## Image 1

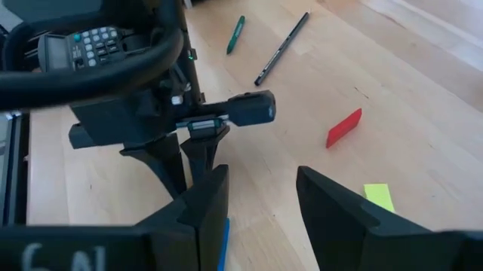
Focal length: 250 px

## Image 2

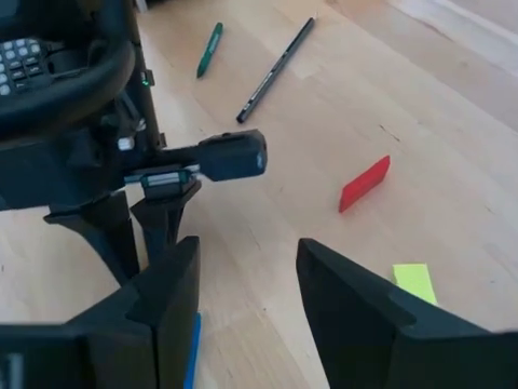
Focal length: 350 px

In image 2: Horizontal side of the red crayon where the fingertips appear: left
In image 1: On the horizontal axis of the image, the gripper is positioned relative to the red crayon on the left.
